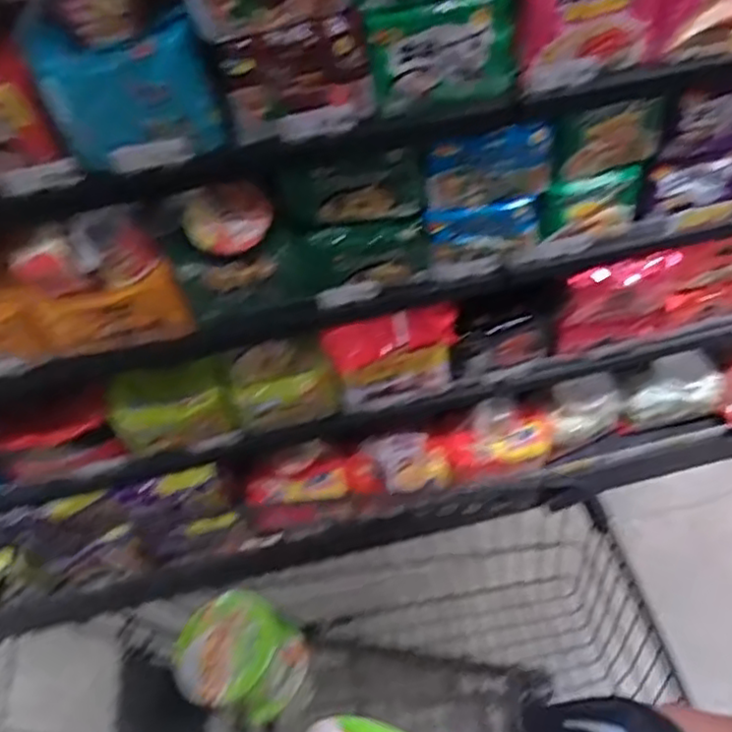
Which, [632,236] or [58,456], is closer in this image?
[632,236]

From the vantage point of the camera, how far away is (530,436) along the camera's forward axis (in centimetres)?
141.9

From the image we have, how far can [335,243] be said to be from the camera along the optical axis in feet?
3.311

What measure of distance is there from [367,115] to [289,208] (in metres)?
0.178

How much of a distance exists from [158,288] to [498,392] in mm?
678

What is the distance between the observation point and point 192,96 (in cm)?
80.1

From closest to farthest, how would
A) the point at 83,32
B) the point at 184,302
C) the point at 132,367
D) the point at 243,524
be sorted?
1. the point at 83,32
2. the point at 184,302
3. the point at 132,367
4. the point at 243,524

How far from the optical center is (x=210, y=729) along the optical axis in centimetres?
93.7

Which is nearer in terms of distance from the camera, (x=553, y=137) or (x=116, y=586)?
(x=553, y=137)

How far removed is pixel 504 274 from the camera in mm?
1080

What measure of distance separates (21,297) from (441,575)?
724 mm

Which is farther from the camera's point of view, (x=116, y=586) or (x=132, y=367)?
(x=116, y=586)

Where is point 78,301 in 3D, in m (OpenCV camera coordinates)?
(-0.399, -0.090, 0.959)

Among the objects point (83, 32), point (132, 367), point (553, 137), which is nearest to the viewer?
point (83, 32)

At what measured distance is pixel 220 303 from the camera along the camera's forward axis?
1009 millimetres

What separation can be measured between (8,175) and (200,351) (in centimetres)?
39.0

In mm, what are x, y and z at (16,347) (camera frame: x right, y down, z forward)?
(-519, -28, 1032)

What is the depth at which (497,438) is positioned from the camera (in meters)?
1.413

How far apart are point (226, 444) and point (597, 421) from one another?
793mm

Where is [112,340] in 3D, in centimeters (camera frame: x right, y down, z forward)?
(-38.1, -3.8, 103.8)

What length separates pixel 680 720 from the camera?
440mm

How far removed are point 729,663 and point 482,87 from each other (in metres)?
1.194

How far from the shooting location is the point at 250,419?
126.6cm
